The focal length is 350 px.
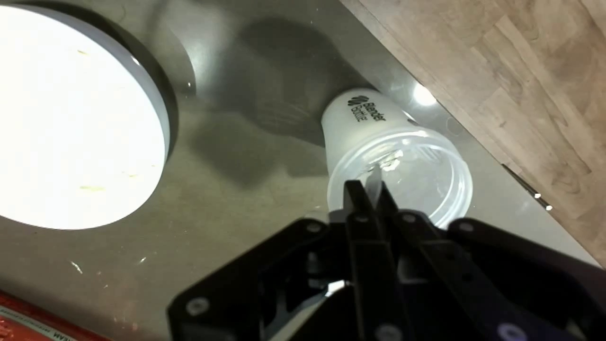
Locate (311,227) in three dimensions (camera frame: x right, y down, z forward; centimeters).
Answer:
(0.2, 1.9, 11.9)

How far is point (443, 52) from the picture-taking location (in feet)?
3.93

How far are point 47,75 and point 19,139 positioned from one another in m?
0.06

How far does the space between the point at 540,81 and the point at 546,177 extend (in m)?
0.46

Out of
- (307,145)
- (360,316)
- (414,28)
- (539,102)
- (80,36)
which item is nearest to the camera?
(360,316)

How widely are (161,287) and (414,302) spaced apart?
1.266 feet

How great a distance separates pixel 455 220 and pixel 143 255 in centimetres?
35.2

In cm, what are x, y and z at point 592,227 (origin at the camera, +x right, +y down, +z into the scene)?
(137.5, 27.2, 166.3)

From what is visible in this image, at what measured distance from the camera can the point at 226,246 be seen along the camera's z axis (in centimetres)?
38.6

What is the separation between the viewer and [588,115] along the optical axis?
1.38 m

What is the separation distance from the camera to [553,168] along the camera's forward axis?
58.80 inches

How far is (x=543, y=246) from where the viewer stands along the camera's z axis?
0.363 feet

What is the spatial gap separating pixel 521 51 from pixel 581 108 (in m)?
0.39

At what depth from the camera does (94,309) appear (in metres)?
0.41

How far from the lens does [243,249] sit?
1.282 feet

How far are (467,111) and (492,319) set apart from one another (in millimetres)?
1390

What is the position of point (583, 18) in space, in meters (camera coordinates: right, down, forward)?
(0.948, -0.521, 1.186)

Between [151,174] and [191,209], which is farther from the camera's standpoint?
[191,209]

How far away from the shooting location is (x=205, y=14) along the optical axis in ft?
0.90

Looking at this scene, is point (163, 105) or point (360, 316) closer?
point (360, 316)

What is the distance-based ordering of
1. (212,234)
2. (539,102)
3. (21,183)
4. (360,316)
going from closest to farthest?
(360,316) < (21,183) < (212,234) < (539,102)

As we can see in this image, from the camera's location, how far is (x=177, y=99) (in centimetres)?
30.5

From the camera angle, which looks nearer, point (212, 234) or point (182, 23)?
point (182, 23)
